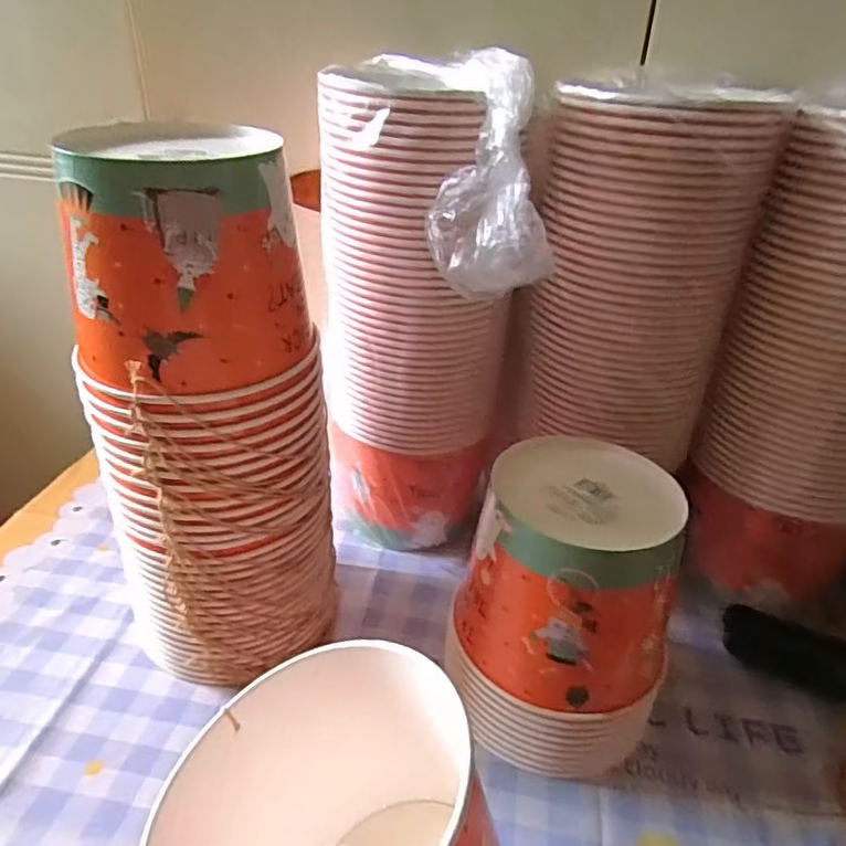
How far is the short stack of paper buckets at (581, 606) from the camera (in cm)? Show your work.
Edge pixels: (606, 441), (524, 769)
Actual size ≈ 24.9 cm
Size in the image = sqrt((606 - 524)^2 + (769 - 441)^2) = 338 px
Focal length ≈ 640 px
Depth = focal length * actual size / size in the image = 640 * 24.9 / 338 = 47.1 cm
